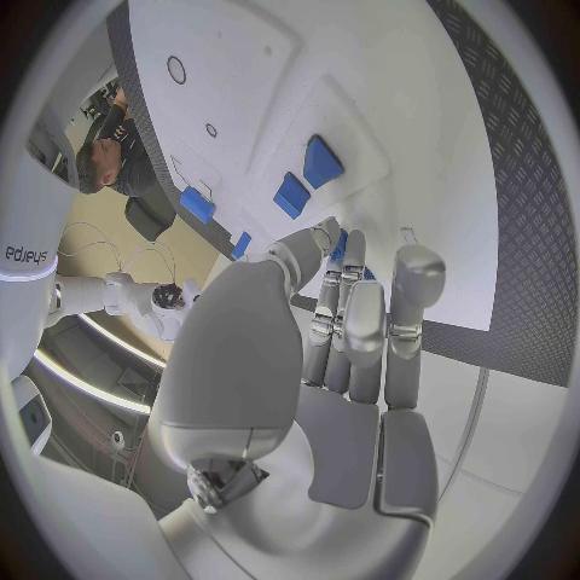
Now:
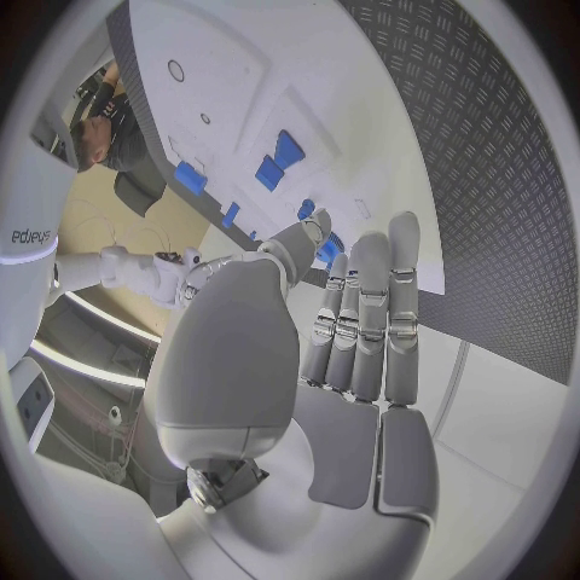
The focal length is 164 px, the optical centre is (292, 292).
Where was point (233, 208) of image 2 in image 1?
[244, 238]
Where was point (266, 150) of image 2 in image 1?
[288, 166]
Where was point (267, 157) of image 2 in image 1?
[289, 175]
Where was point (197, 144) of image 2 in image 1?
[203, 164]
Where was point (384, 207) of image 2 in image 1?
[437, 236]
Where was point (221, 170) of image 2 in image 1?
[231, 196]
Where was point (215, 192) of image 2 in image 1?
[224, 221]
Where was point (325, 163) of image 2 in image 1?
[371, 181]
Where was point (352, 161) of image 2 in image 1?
[404, 178]
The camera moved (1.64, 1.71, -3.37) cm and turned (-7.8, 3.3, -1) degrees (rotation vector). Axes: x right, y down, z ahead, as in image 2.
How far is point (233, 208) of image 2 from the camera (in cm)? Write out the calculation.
Match in image 1: (244, 238)
Lens distortion: too large to triangulate
Depth by eye ≈ 25.9 cm
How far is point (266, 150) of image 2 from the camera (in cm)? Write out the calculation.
Match in image 1: (288, 166)
Lens distortion: too large to triangulate
Depth by eye ≈ 12.6 cm
